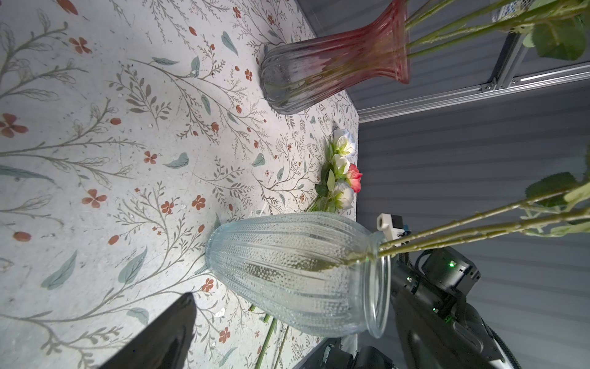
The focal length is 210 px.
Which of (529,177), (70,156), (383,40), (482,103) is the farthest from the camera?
(482,103)

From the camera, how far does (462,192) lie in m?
0.685

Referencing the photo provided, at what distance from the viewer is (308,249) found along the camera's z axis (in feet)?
0.550

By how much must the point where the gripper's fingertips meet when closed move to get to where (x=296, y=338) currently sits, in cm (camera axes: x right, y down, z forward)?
(0.3, 24.0, 32.5)

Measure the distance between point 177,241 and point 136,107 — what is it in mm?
131

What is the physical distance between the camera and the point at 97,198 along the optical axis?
0.564ft

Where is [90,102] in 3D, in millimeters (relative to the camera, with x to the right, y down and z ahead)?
(-168, -63, 170)

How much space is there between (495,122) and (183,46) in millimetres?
898

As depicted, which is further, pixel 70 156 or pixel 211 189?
pixel 211 189

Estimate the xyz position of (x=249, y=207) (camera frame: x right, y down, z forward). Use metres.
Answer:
(-0.070, 0.033, 0.319)

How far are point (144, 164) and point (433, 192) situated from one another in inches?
32.54

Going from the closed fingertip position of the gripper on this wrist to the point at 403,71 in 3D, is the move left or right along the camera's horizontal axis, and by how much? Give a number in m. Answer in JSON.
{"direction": "right", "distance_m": 0.135}

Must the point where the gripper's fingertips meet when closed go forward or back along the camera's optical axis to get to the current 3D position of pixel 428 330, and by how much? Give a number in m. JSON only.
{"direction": "back", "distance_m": 0.022}

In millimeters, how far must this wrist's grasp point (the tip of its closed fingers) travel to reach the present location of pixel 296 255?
75

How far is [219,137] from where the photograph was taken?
27.5cm

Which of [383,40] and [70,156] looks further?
[383,40]

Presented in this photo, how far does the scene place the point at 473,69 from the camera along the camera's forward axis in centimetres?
63.8

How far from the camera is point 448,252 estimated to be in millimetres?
366

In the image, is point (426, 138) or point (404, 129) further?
point (404, 129)

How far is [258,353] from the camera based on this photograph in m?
0.326

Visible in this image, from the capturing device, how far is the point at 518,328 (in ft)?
1.841

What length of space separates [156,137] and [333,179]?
0.423 metres

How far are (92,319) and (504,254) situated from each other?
89.4cm

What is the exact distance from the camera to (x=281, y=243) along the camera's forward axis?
0.182 m

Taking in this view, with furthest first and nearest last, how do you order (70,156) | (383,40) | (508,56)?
(508,56)
(383,40)
(70,156)

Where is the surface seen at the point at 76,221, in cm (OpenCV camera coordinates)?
(-17.1, 2.7, 16.1)

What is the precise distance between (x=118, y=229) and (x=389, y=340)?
0.854 m
